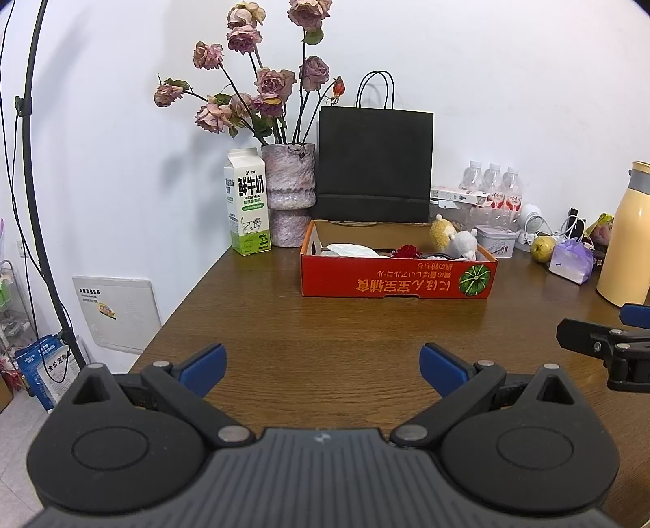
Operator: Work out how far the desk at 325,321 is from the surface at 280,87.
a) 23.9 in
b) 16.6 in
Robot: b
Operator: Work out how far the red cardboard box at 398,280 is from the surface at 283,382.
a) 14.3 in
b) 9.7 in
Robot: b
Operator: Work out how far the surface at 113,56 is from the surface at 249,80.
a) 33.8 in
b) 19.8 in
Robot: b
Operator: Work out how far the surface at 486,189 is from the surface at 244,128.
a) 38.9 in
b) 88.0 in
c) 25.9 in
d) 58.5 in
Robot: c
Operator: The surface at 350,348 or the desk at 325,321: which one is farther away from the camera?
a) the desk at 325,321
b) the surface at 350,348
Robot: a
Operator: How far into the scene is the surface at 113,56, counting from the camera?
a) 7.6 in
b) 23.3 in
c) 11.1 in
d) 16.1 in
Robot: b
